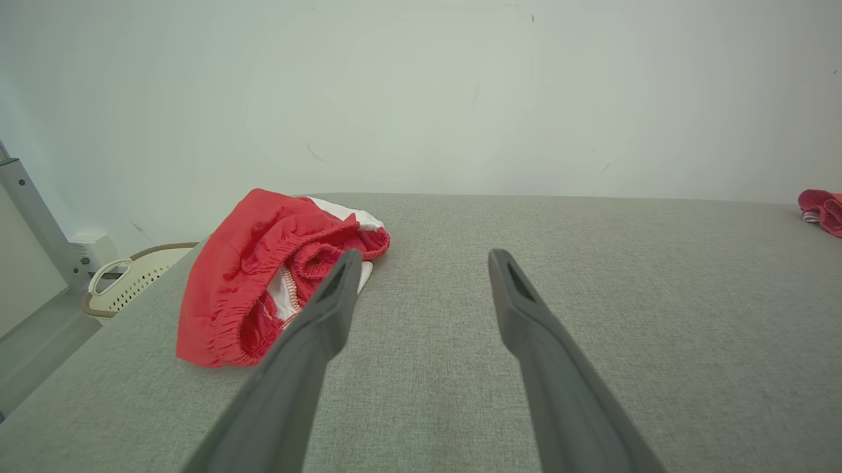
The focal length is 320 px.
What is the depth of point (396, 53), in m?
0.53
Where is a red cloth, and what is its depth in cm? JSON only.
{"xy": [276, 232], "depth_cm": 25.3}
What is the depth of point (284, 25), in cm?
52.3
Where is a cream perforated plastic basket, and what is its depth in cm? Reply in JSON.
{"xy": [147, 265], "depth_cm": 68.2}
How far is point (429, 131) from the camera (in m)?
0.58
